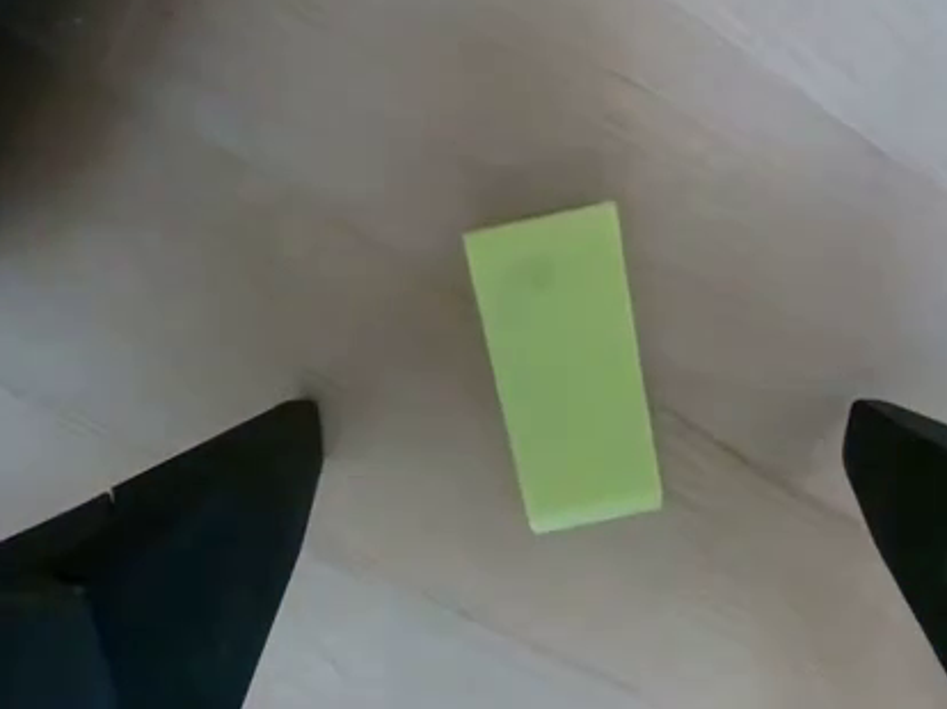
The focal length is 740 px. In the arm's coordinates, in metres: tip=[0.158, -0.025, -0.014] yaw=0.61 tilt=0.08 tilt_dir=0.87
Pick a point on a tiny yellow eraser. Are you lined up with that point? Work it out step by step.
Tiny yellow eraser: pixel (559, 367)
Going straight down, the gripper lands at: (566, 434)
Error right in the image ≈ -0.001 m
Error up in the image ≈ 0.011 m
Image right, in the arm's axes = (cos(yaw), sin(yaw)) = (cos(0.61), sin(0.61)) = (0.820, 0.573)
Image up, in the arm's axes = (-sin(yaw), cos(yaw)) = (-0.573, 0.820)
Move = error right × image right + error up × image up = -0.001 × (0.820, 0.573) + 0.011 × (-0.573, 0.820) = (-0.007, 0.008) m
New position = tip + move = (0.158, -0.025) + (-0.007, 0.008) = (0.151, -0.017) m
Distance to move = √((-0.007)² + 0.008²) = 0.011 m
Lined up (within 0.02 m)? 0.011 < 0.02, so yes
